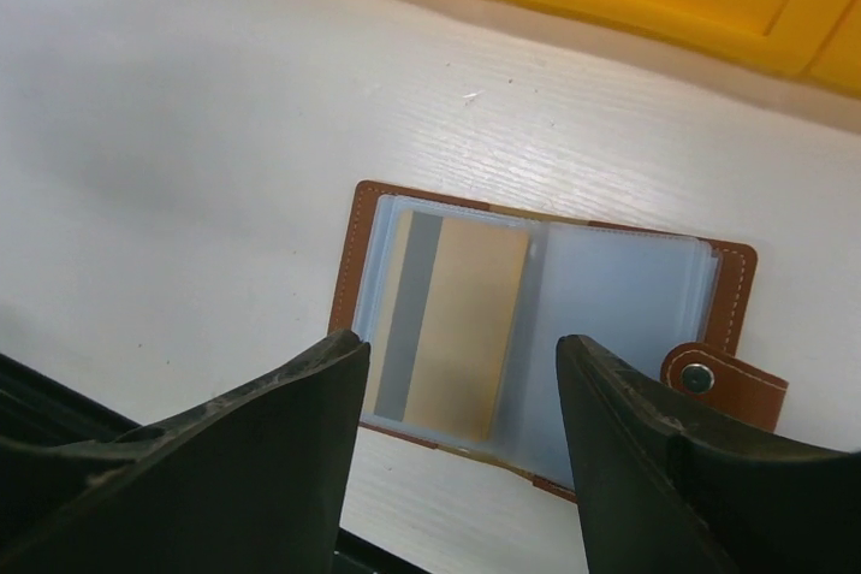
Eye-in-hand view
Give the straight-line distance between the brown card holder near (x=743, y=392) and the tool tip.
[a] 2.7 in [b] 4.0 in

[b]

